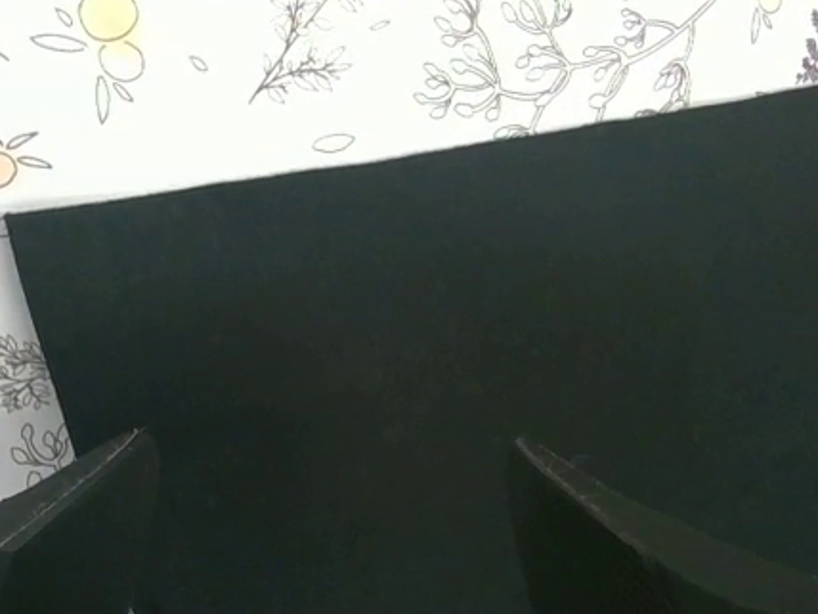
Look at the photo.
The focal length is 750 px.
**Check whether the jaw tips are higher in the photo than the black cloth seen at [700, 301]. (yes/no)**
No

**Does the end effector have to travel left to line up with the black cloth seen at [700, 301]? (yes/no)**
No

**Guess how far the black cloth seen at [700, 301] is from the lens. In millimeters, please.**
Roughly 235 millimeters

